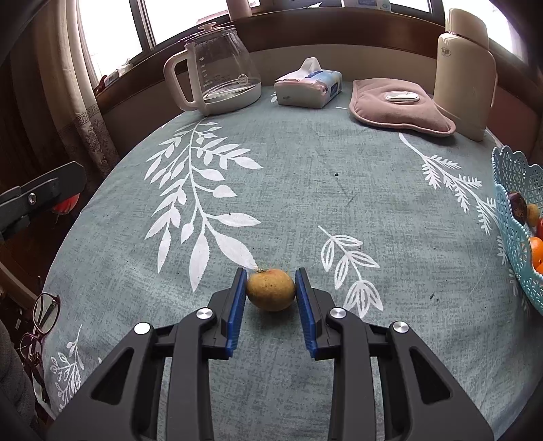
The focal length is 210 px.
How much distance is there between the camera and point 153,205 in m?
0.220

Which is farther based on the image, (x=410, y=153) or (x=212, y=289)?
(x=410, y=153)

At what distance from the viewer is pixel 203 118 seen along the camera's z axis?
1.260 ft

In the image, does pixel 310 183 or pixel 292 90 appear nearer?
pixel 310 183

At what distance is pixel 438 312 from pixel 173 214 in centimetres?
24.9

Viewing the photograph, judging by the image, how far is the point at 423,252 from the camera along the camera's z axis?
0.125m

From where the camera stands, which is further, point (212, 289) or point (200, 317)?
point (212, 289)

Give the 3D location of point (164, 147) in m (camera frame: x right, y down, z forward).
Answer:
(-0.183, -0.131, 0.313)

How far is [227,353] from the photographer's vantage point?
64 millimetres

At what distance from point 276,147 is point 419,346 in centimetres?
24.3

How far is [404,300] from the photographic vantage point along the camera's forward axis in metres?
0.109

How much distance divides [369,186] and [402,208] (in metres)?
0.038

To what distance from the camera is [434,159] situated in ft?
0.595

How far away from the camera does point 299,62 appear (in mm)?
435

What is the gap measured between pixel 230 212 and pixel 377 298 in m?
0.141

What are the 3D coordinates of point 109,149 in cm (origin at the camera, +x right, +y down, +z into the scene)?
(-73.1, -33.4, 70.1)

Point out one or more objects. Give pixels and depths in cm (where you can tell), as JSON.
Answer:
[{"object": "pale blue lattice plastic basket", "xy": [511, 186]}, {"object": "reddish blush", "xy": [270, 289], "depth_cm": 10.9}]

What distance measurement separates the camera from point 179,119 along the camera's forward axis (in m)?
0.403
